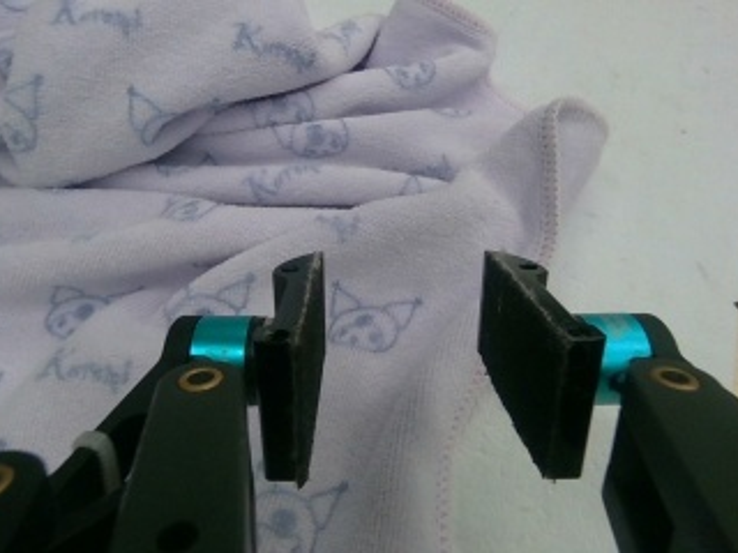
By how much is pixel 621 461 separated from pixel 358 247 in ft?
0.337

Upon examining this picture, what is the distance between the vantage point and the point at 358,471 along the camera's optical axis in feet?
0.378

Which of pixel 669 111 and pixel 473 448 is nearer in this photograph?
pixel 473 448

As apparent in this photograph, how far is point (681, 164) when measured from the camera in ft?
0.679

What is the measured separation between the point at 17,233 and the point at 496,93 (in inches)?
7.83

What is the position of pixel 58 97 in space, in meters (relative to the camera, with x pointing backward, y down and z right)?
(-0.167, -0.061, -0.106)

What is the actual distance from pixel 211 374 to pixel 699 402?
0.065 m

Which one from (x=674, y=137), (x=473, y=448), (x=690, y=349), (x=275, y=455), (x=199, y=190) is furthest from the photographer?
(x=674, y=137)

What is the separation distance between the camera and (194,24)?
0.173m

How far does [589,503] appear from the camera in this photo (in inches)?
5.15

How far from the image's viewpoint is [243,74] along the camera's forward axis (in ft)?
0.588

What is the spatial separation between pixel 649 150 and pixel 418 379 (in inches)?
6.06

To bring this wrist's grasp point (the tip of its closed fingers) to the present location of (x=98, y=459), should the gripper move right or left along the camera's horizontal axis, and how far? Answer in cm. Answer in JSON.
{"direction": "left", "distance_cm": 4.0}

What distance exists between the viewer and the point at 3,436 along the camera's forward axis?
0.119m

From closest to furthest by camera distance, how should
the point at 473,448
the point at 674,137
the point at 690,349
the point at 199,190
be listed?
the point at 473,448 → the point at 690,349 → the point at 199,190 → the point at 674,137

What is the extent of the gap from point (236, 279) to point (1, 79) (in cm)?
11.3

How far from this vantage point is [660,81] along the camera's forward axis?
241 mm

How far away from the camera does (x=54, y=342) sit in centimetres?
14.9

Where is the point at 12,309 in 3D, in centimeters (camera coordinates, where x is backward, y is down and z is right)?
(-15.4, 1.1, -11.3)

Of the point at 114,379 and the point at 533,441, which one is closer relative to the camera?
the point at 533,441

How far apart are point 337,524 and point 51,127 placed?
0.159m

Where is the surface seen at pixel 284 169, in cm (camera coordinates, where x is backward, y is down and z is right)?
(-18.1, -3.9, -3.1)

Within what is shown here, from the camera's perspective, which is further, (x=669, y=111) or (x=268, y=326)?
(x=669, y=111)

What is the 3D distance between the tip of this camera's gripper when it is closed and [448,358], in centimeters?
2.9

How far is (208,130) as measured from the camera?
0.187 m

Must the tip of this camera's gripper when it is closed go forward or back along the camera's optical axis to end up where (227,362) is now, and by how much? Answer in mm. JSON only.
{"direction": "back", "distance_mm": 36}

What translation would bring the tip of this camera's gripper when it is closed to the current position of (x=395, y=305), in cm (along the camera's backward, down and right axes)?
(-4.0, 0.2, 0.3)
